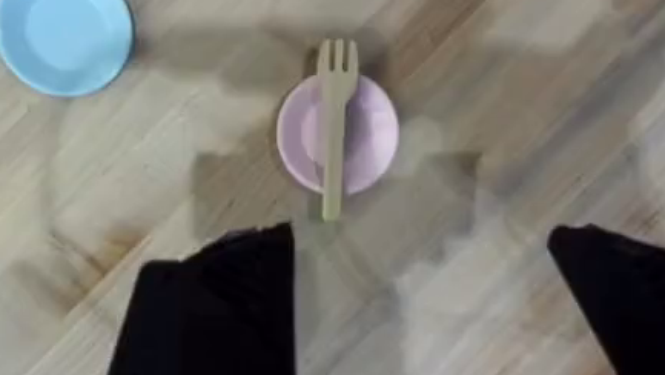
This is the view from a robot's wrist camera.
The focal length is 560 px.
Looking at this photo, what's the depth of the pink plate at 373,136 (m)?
0.369 metres
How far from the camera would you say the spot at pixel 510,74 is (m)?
0.387 metres
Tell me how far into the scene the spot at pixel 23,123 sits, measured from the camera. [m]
0.336 metres
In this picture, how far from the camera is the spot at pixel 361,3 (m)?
0.364 metres
